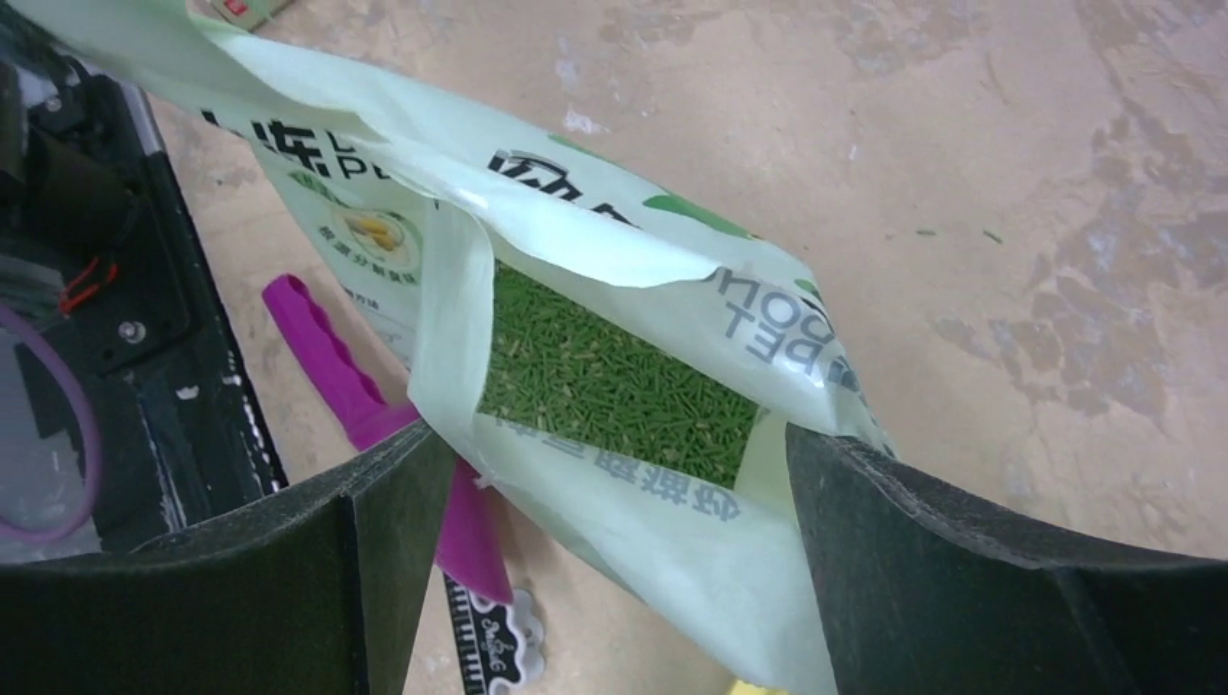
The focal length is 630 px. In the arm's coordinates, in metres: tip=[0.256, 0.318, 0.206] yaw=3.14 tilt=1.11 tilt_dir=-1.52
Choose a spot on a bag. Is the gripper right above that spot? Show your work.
Bag: at (653, 268)
Going straight down, the gripper lands at: (663, 460)
Error right in the picture ≈ 0.011 m
Error up in the picture ≈ 0.024 m
Picture right, in the arm's axes = (cos(yaw), sin(yaw)) = (cos(3.14), sin(3.14)) = (-1.000, 0.002)
Picture up, in the arm's axes = (-sin(yaw), cos(yaw)) = (-0.002, -1.000)
Move = error right × picture right + error up × picture up = 0.011 × (-1.000, 0.002) + 0.024 × (-0.002, -1.000) = (-0.011, -0.024) m
Target = tip + move = (0.256, 0.318) + (-0.011, -0.024) = (0.245, 0.294) m
Distance to move = √((-0.011)² + (-0.024)²) = 0.026 m
Lined up (within 0.02 m)? 0.026 ≥ 0.02, so no
